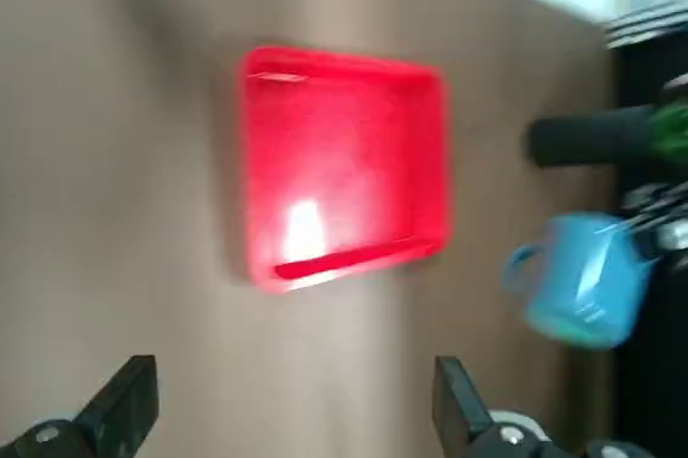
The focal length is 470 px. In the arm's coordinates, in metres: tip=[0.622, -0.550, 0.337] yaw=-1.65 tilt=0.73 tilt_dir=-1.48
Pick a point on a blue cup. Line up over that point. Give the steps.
Blue cup: pixel (599, 316)
Going straight down, the gripper lands at: (67, 266)
Offset right in the image ≈ 0.294 m
Offset up in the image ≈ -0.031 m
Image right, in the arm's axes = (cos(yaw), sin(yaw)) = (cos(-1.65), sin(-1.65)) = (-0.079, -0.997)
Image up, in the arm's axes = (-sin(yaw), cos(yaw)) = (0.997, -0.079)
Move = offset right × image right + offset up × image up = 0.294 × (-0.079, -0.997) + (-0.031) × (0.997, -0.079) = (-0.054, -0.291) m
Goal = tip + move = (0.622, -0.550) + (-0.054, -0.291) = (0.568, -0.841) m
Distance to move = √((-0.054)² + (-0.291)²) = 0.296 m
Lined up before moving (within 0.02 m)? 0.296 ≥ 0.02, so no
